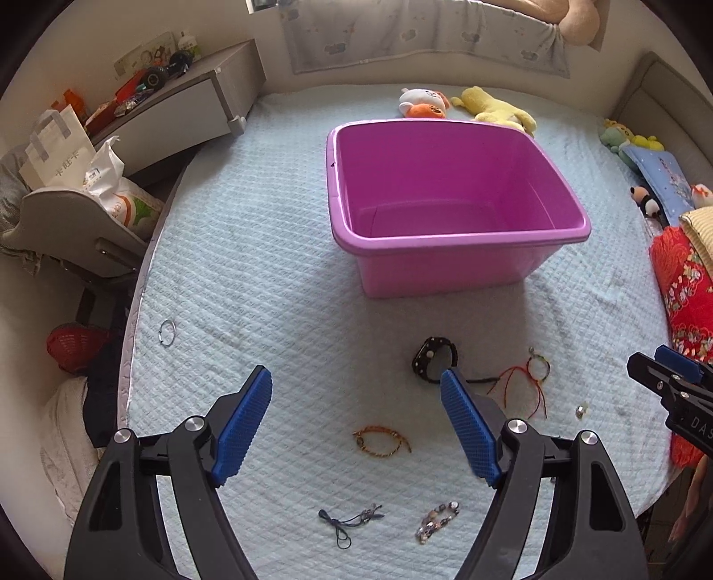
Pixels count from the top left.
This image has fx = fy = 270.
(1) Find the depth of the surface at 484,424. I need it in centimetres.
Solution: 7.9 cm.
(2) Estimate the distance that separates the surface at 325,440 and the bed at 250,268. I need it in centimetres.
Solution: 32.5 cm.
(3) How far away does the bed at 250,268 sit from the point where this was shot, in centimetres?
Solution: 47.9 cm.
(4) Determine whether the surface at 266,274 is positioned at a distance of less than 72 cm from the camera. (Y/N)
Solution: Y.
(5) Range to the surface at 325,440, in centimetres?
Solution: 35.8 cm.
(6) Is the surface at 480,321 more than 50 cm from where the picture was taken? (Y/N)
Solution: N.
